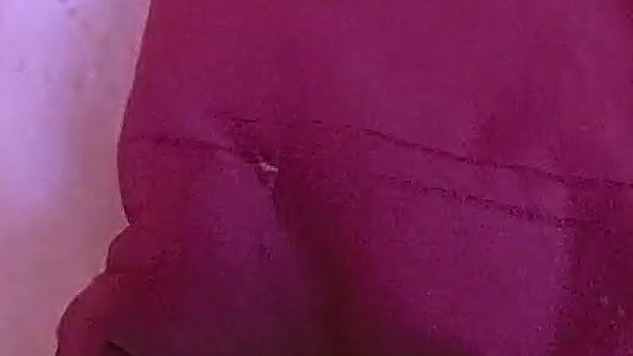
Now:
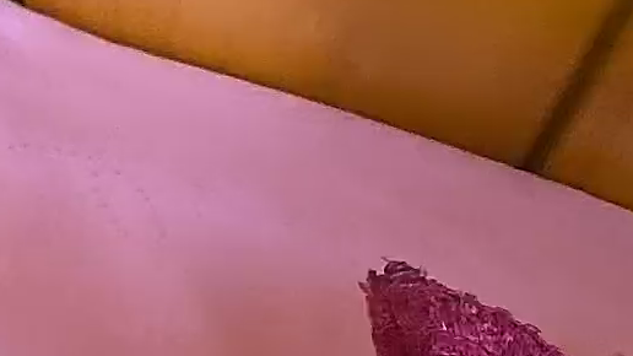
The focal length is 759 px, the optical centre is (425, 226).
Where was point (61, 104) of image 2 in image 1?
out of view
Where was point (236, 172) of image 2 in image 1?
out of view
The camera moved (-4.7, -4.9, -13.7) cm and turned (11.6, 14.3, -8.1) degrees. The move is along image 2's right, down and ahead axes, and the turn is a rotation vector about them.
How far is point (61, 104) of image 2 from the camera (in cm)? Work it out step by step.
In image 1: out of view, so can't triangulate
Depth by eye ≈ 36.8 cm
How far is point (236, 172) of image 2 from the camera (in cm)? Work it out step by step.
In image 1: out of view, so can't triangulate
Depth by eye ≈ 38.4 cm
